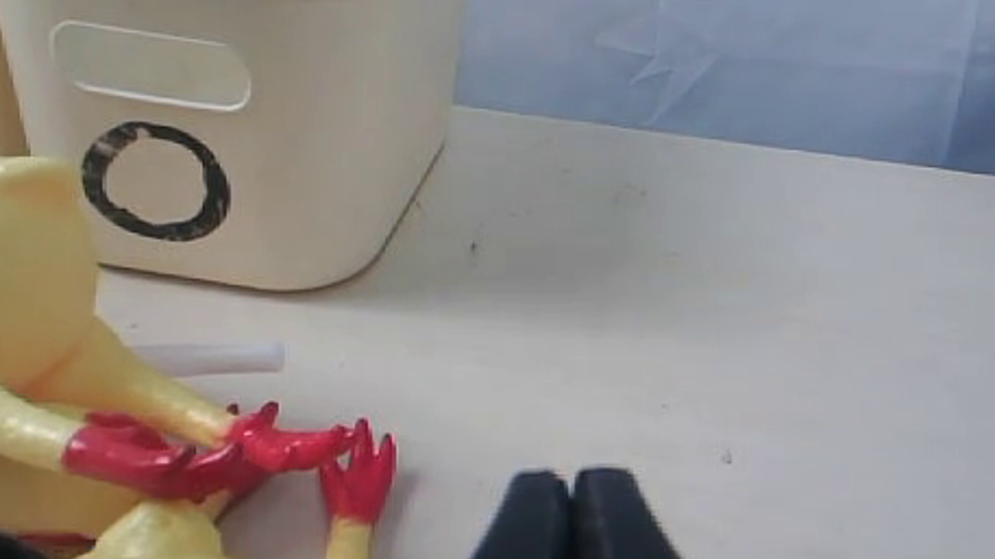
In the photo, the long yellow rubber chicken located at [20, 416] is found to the left of the gripper.
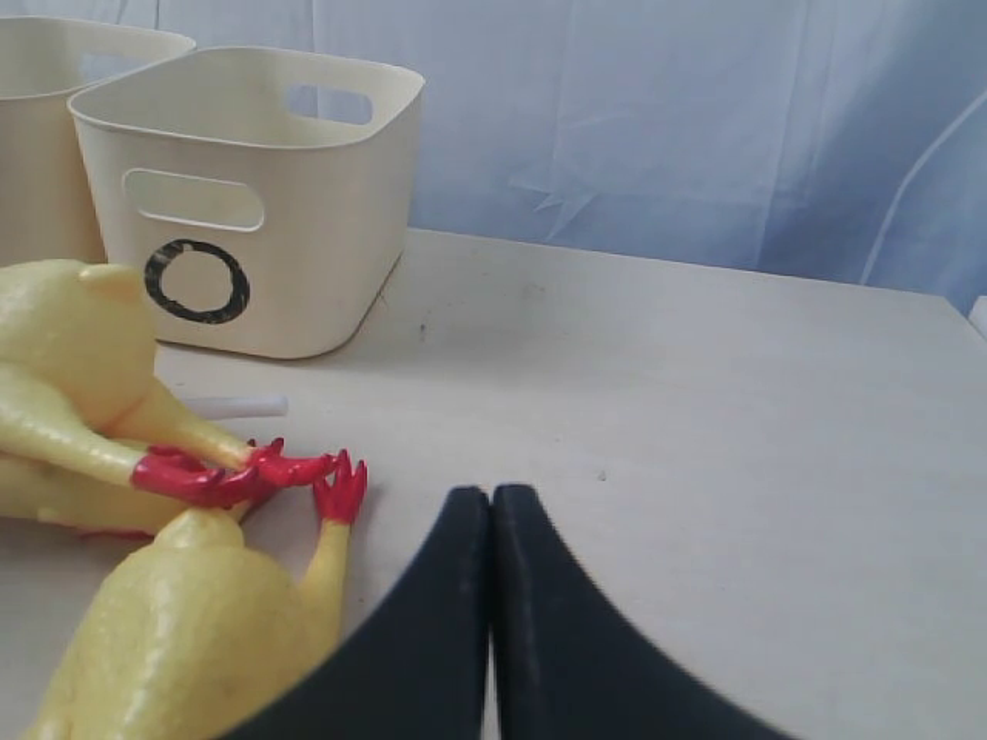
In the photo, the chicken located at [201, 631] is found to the left of the gripper.
